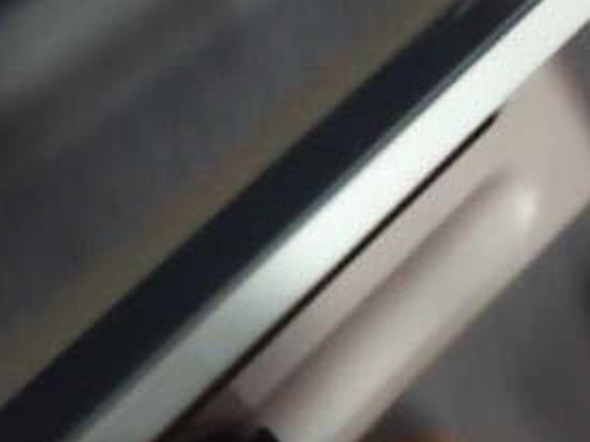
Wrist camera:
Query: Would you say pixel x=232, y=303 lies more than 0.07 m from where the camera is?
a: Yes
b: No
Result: a
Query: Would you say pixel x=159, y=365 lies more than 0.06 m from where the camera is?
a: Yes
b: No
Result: a
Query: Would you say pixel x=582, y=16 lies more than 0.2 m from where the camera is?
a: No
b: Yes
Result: a
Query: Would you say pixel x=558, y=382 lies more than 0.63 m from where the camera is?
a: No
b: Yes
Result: a
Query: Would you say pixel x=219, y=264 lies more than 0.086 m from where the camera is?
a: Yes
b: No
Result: a
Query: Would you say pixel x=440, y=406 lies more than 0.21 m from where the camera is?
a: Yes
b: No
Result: a
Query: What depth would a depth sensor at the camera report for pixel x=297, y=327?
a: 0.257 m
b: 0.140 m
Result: b
